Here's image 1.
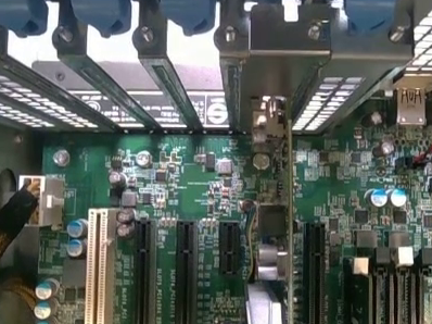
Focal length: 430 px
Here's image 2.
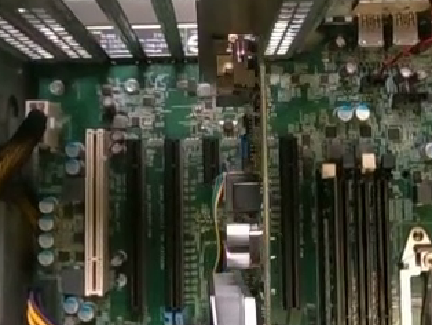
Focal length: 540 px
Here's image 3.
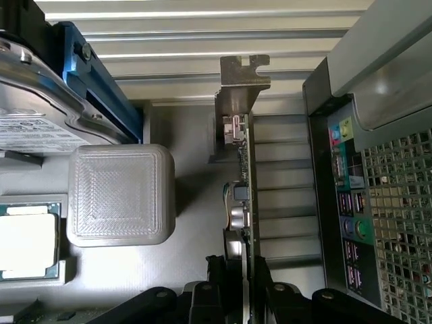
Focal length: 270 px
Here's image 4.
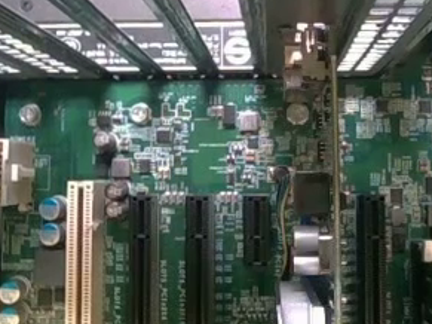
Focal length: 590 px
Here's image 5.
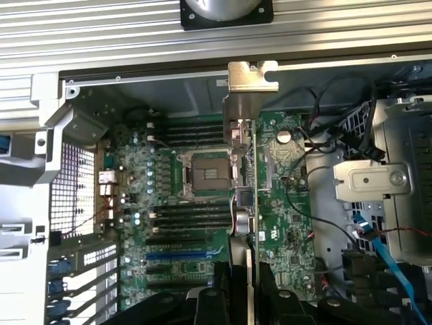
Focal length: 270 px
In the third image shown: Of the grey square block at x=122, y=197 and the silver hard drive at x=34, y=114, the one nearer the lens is the grey square block.
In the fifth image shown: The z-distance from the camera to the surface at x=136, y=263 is 15.4 inches.
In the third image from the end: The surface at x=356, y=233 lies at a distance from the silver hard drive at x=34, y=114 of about 7.8 inches.
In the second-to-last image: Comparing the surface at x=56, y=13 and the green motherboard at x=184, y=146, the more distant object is the green motherboard at x=184, y=146.
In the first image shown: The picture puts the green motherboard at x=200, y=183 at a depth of 8.4 inches.
